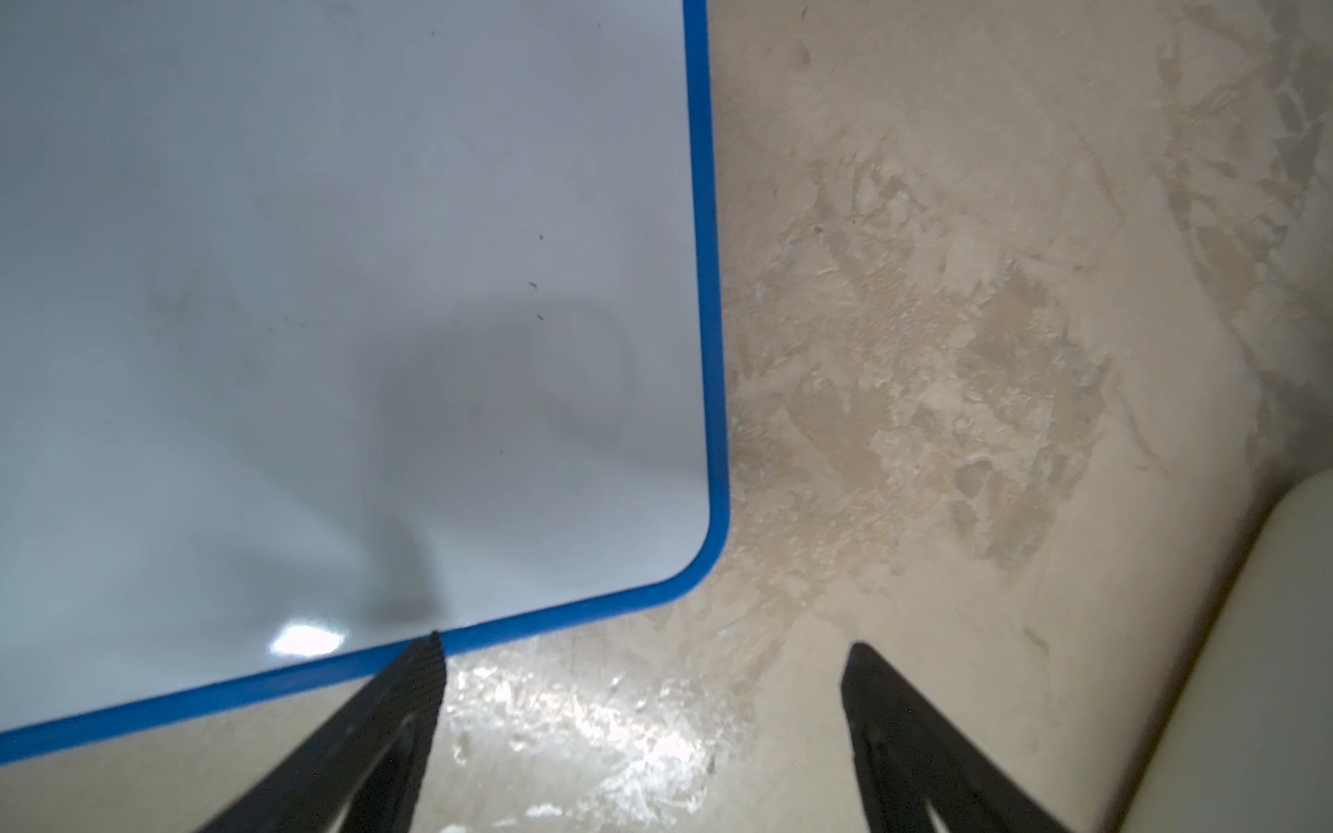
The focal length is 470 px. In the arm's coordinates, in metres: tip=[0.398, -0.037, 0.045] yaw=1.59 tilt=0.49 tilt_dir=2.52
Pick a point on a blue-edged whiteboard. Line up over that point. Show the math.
Blue-edged whiteboard: at (363, 421)
Going straight down, the gripper lands at: (619, 613)
Error right in the image ~ -0.054 m
Error up in the image ~ 0.047 m
Image right, in the arm's axes = (cos(yaw), sin(yaw)) = (cos(1.59), sin(1.59)) = (-0.019, 1.000)
Image up, in the arm's axes = (-sin(yaw), cos(yaw)) = (-1.000, -0.019)
Move = error right * image right + error up * image up = -0.054 * (-0.019, 1.000) + 0.047 * (-1.000, -0.019) = (-0.046, -0.055) m
New position = tip + move = (0.398, -0.037) + (-0.046, -0.055) = (0.352, -0.092) m
Distance to move = sqrt((-0.046)**2 + (-0.055)**2) = 0.072 m
Lined up before moving (within 0.02 m)? 0.072 >= 0.02, so no
